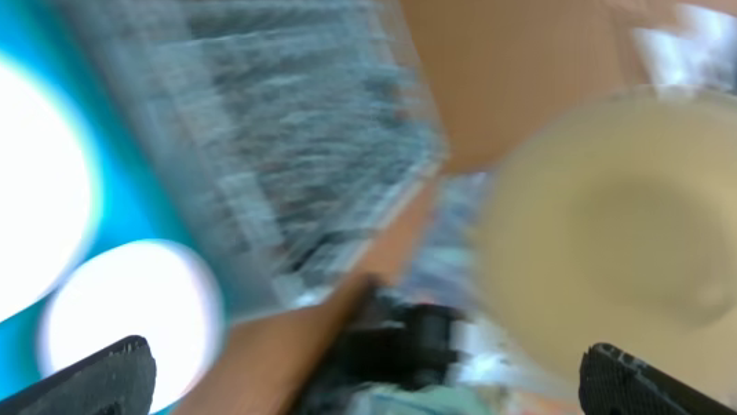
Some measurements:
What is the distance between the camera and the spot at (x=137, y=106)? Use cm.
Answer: approx. 36.0 cm
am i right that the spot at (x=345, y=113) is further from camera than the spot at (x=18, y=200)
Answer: yep
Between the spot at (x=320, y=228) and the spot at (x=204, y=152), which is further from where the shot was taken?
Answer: the spot at (x=320, y=228)
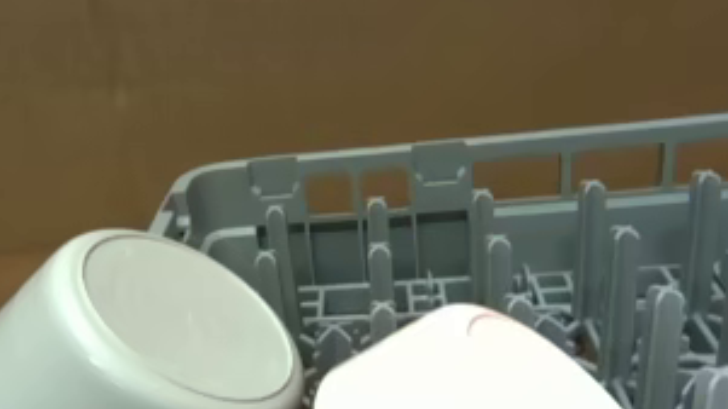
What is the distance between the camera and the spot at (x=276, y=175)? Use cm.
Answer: approx. 45.6 cm
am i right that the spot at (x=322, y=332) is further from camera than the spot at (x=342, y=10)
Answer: nope
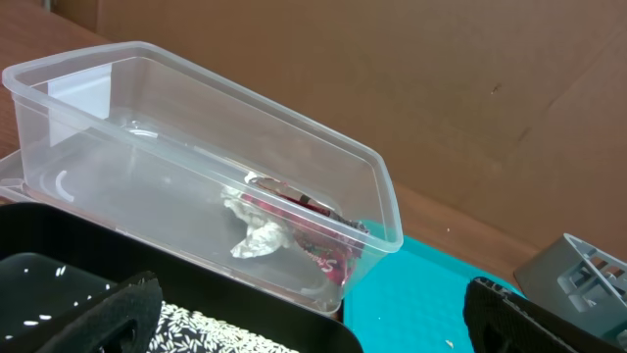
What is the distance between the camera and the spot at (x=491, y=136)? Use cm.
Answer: approx. 57.6 cm
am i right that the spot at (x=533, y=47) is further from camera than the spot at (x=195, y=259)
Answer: yep
